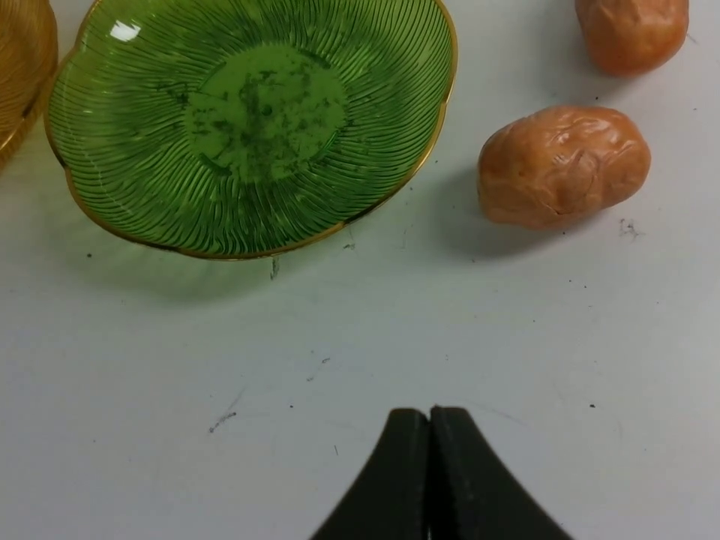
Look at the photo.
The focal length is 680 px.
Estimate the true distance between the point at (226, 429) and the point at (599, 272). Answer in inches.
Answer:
8.9 inches
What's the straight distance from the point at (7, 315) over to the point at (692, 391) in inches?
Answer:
15.6 inches
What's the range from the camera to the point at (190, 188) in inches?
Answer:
17.2 inches
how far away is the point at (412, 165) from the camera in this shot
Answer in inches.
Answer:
15.0 inches
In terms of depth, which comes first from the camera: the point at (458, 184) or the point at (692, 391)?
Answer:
the point at (692, 391)
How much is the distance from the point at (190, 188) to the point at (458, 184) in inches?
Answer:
6.6 inches
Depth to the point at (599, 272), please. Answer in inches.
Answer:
15.0 inches
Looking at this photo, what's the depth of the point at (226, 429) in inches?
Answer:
14.9 inches
